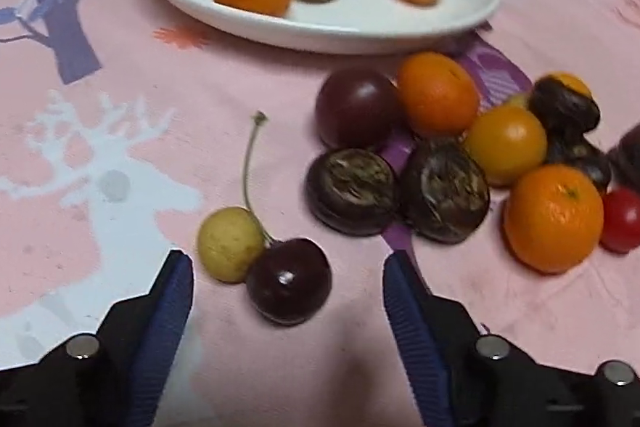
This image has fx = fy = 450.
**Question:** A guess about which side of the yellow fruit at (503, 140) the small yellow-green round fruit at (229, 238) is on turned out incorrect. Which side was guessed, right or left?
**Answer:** right

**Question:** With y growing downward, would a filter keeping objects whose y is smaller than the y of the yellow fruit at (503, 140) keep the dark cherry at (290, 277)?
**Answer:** no

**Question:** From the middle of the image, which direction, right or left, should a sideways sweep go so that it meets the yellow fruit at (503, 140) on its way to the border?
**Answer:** right

